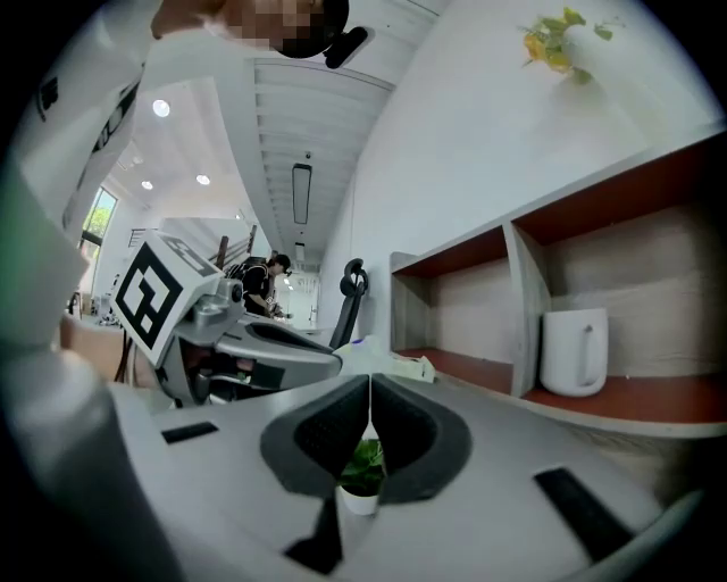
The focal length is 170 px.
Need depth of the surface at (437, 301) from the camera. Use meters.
0.455
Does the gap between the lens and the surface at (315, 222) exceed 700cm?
no
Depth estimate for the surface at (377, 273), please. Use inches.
34.9
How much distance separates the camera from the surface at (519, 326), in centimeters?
15.0
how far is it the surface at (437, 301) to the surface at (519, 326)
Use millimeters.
306
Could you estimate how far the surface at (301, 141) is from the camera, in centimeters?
145.8
